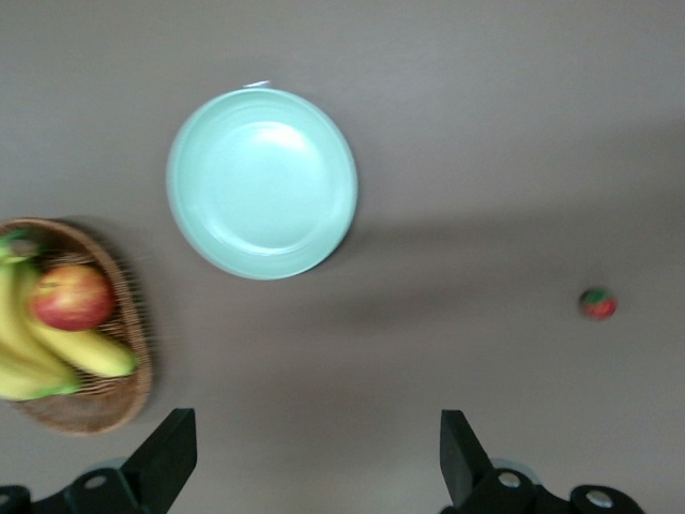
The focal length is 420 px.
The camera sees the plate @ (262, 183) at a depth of 45.5cm.
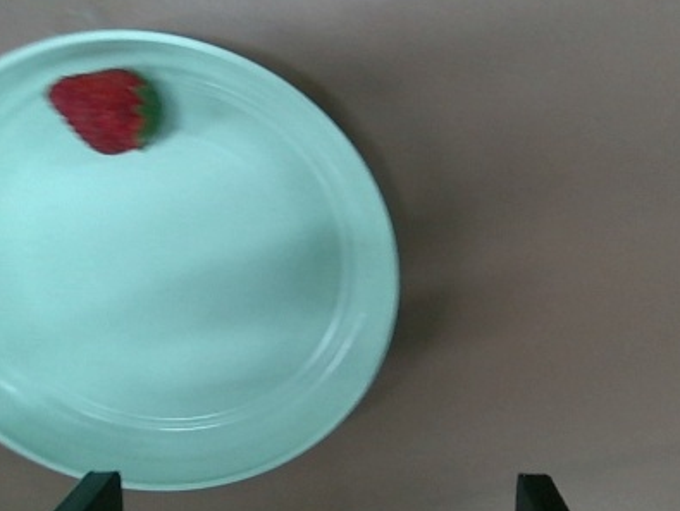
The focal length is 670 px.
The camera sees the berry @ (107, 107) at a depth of 23.8cm.
